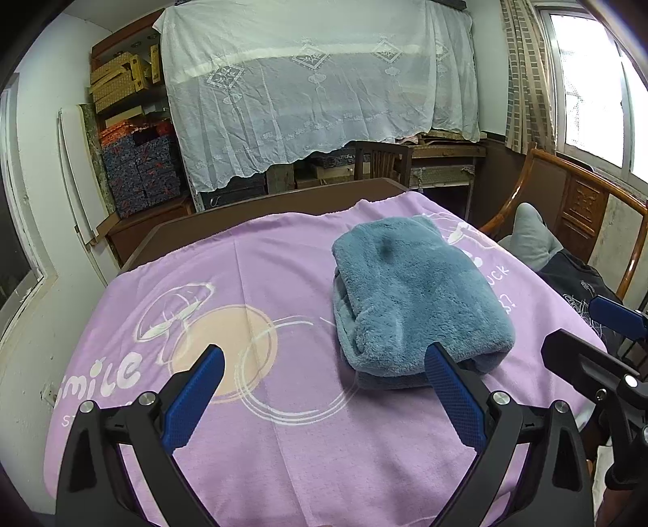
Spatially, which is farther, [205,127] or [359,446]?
[205,127]

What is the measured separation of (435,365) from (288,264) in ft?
1.203

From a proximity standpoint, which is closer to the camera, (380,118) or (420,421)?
(420,421)

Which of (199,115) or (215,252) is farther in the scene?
(199,115)

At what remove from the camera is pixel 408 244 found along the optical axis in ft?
0.941

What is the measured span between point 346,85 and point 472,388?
1419 mm

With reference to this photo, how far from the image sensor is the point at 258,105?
0.992 m

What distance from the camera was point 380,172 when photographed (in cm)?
114.2

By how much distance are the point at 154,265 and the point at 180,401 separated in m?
0.557

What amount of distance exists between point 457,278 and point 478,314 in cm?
5.0

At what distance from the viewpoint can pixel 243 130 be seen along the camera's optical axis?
1.046m

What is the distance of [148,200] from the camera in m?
1.226

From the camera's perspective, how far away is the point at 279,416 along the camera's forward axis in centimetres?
22.0

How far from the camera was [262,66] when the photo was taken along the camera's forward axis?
876mm

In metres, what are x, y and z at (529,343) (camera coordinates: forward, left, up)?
(0.236, -0.271, -0.092)

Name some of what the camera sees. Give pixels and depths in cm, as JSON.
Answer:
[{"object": "purple printed cloth", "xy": [251, 425], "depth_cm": 21.1}, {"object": "blue fleece garment", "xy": [412, 296], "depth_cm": 23.4}]

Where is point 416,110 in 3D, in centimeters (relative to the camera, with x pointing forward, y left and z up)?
(115.0, -54.0, 94.6)

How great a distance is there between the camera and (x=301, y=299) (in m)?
0.366
